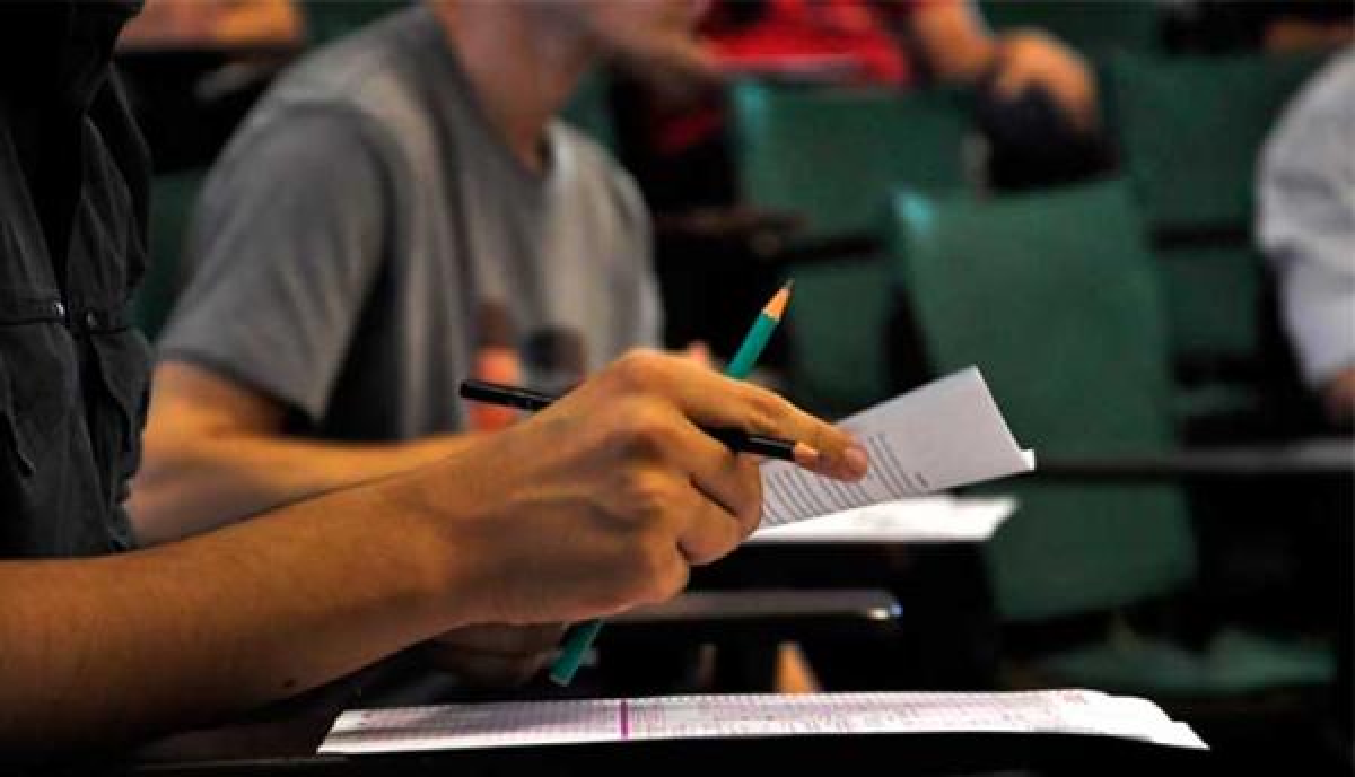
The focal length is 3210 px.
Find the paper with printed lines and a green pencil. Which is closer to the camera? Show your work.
Paper with printed lines: at (748, 717), depth ≈ 105.7 cm
Green pencil: at (732, 371), depth ≈ 117.5 cm
Compare the depths: 105.7 < 117.5
Closer: paper with printed lines
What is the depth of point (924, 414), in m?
1.106
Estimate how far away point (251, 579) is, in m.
1.051
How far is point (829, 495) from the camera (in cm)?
113.9
